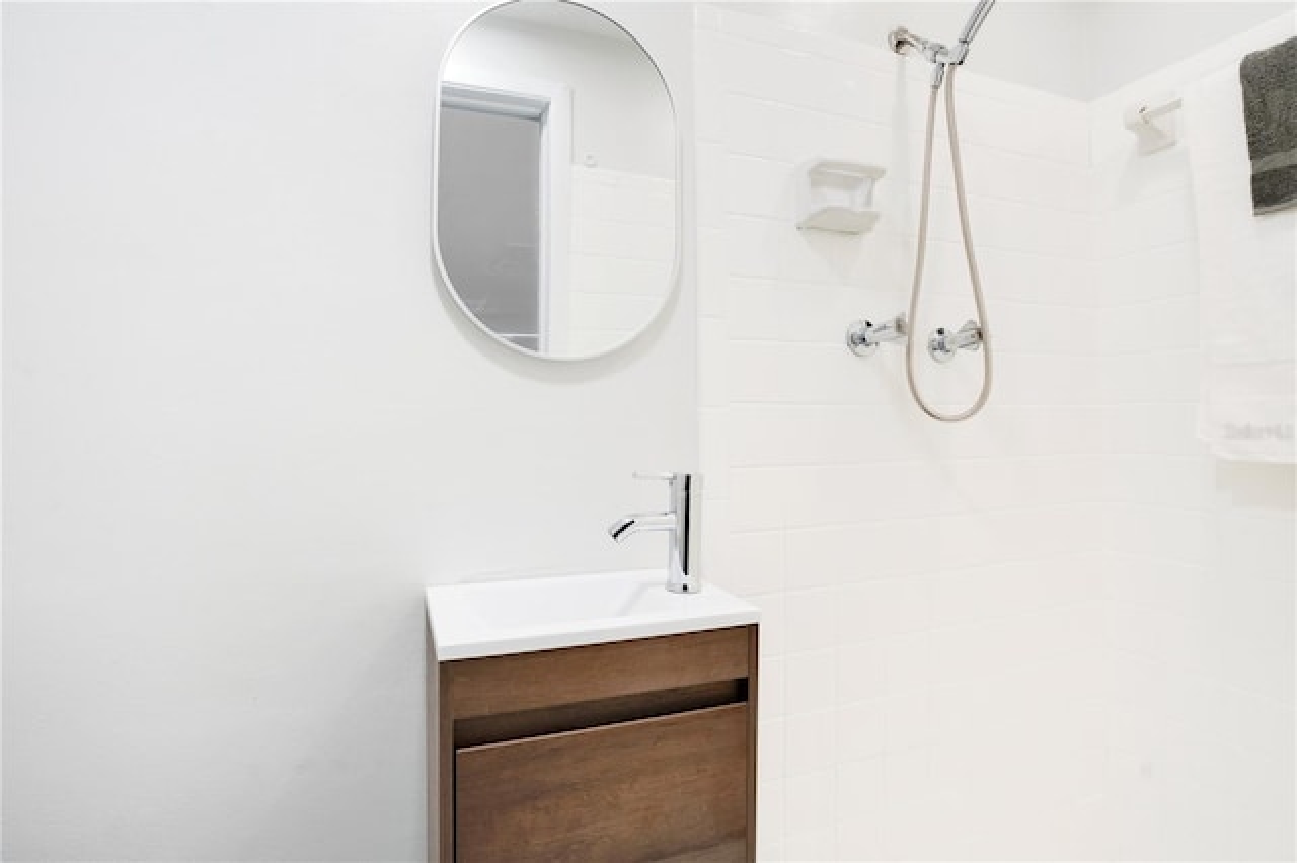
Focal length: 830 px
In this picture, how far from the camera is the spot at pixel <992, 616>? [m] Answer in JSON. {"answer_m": 1.50}
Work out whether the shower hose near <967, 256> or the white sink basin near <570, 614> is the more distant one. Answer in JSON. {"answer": "shower hose"}
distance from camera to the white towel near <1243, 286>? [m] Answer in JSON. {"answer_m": 1.28}
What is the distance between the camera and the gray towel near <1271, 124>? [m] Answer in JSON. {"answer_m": 1.22}
